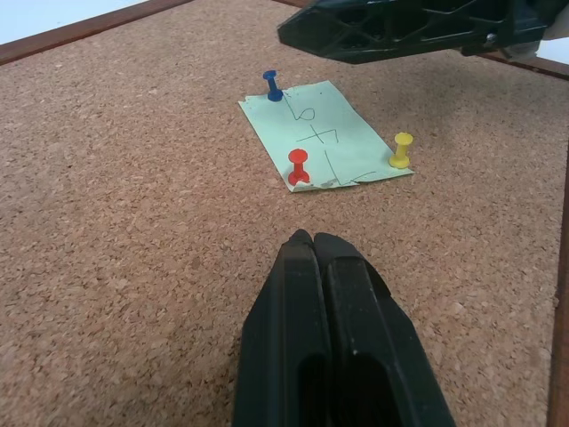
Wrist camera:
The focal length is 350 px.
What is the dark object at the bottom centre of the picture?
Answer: It is a pair of dark gripper fingers pressed together.
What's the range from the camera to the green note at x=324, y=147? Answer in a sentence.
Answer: The depth of the green note at x=324, y=147 is 14.8 centimetres.
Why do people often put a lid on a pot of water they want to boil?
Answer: The lid keeps heat in, so the water boils sooner.
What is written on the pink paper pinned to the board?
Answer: The paper isn't pink but pale green, and it has a few hand-drawn pen marks on it.
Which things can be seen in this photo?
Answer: A cork board with a wooden frame, a piece of paper, some push pins and dark gripper parts are in view.
